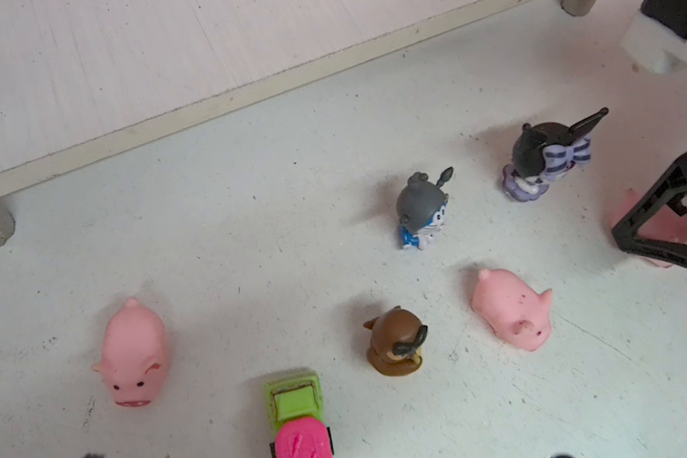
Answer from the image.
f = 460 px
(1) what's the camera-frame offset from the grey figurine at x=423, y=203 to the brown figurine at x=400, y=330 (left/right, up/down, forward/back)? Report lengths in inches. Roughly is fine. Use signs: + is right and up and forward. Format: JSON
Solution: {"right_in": -1, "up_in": -2, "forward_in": -1}
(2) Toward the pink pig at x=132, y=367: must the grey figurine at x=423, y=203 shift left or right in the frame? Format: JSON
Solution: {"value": "left"}
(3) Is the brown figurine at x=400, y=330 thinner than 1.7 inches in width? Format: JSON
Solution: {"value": true}
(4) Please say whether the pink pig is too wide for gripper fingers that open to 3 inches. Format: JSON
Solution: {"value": false}
